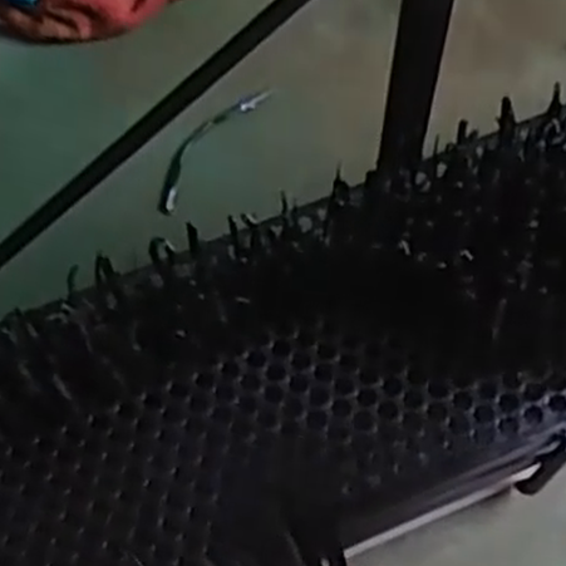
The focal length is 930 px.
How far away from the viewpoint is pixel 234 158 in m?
0.560

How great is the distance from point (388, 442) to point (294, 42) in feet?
0.956

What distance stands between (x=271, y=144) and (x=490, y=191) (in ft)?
0.703

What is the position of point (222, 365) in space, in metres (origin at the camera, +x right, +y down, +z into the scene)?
(-0.026, 0.035, 0.396)

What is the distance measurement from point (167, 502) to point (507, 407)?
145 millimetres

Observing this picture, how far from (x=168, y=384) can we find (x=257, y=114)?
23.1 centimetres

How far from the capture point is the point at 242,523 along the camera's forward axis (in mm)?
365

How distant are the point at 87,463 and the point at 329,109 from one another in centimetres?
29.6

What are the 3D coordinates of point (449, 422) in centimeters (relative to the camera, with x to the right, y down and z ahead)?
(6.9, 5.8, 38.7)

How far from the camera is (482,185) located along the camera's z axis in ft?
1.264

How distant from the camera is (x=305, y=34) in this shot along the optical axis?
22.87 inches

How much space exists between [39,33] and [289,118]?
16.3 cm

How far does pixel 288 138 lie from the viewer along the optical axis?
57.7cm

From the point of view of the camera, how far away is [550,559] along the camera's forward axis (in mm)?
440

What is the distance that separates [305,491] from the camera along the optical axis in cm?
36.9

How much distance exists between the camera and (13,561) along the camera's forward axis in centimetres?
35.6

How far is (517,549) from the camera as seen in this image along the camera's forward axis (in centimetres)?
44.3

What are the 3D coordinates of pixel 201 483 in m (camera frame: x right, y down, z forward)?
(-0.033, 0.082, 0.375)
